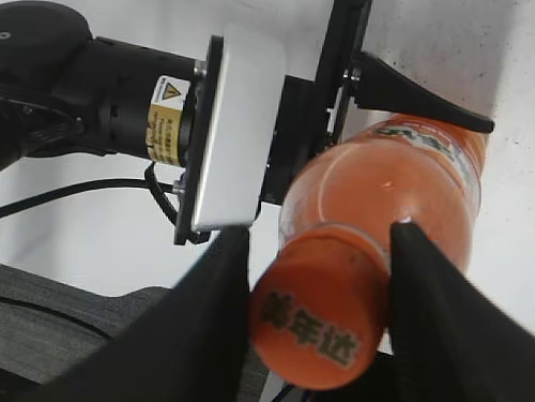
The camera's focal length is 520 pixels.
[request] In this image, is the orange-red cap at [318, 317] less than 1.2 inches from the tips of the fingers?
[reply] Yep.
